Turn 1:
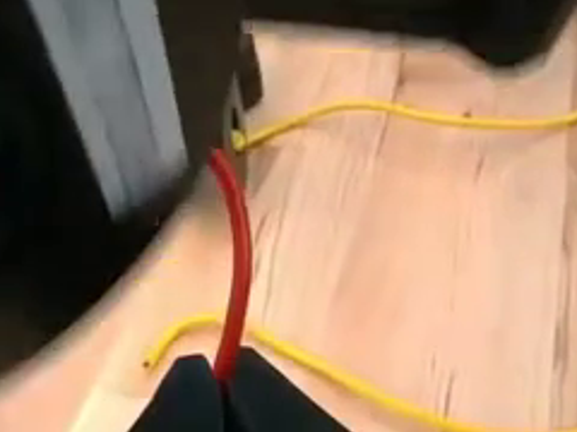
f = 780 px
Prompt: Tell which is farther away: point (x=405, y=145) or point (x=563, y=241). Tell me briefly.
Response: point (x=405, y=145)

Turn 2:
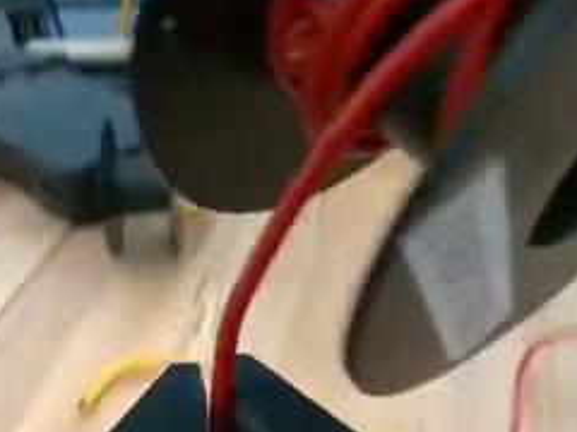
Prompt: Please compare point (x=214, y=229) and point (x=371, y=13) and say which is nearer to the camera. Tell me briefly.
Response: Point (x=371, y=13) is closest.

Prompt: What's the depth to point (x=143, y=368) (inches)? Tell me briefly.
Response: Looks like 11.9 inches.

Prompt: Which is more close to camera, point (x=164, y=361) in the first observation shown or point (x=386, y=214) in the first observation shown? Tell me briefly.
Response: Point (x=164, y=361) in the first observation shown is closer.

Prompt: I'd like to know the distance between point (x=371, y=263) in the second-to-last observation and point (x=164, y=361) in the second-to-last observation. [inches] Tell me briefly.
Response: I'd say 4.0 inches.

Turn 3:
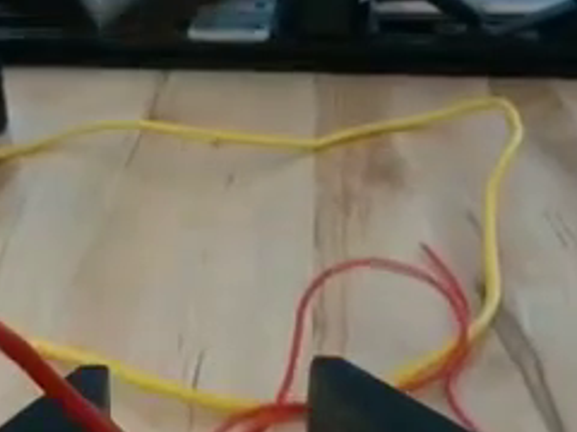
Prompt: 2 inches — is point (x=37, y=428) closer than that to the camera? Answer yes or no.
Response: no

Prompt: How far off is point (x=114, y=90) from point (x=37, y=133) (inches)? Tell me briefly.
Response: Around 2.8 inches, point to point.

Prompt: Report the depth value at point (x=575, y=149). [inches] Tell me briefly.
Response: Depth: 15.7 inches.

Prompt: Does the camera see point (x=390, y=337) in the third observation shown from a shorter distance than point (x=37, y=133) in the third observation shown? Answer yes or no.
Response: yes

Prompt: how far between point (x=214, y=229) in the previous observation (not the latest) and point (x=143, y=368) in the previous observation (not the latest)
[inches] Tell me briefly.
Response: They're about 4.5 inches apart.

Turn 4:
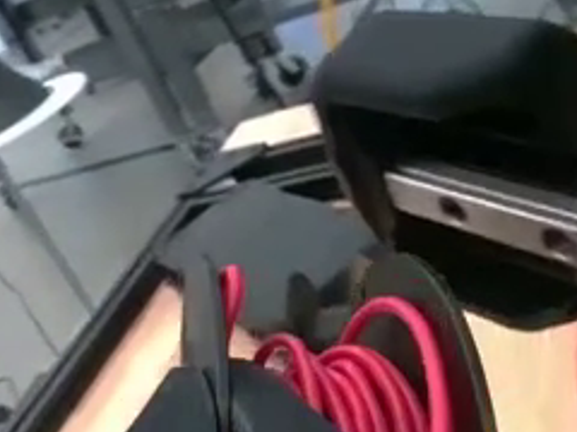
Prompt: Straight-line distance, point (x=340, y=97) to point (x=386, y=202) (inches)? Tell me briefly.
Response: 1.1 inches or so.

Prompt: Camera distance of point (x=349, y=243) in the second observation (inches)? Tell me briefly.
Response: Approximately 15.2 inches.

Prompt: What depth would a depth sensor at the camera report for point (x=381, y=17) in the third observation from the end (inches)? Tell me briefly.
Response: It's about 3.2 inches away.

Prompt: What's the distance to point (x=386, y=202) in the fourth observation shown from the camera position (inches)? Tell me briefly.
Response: It's roughly 6.3 inches from the lens.

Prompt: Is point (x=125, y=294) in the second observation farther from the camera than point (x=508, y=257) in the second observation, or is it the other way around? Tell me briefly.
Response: I think point (x=125, y=294) in the second observation.

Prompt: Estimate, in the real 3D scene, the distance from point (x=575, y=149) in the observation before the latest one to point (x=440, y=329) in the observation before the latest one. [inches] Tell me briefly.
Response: It's about 6.7 inches.

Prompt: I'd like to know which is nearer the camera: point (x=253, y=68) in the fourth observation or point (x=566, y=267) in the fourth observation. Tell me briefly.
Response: Looks like point (x=566, y=267) in the fourth observation.

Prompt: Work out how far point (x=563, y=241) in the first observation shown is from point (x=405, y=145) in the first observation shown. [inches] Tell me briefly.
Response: It's about 3.8 inches.

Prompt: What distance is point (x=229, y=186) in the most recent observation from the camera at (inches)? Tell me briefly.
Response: Its depth is about 23.8 inches.

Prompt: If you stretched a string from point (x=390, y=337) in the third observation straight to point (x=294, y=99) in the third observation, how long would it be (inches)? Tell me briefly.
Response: roughly 8.6 inches

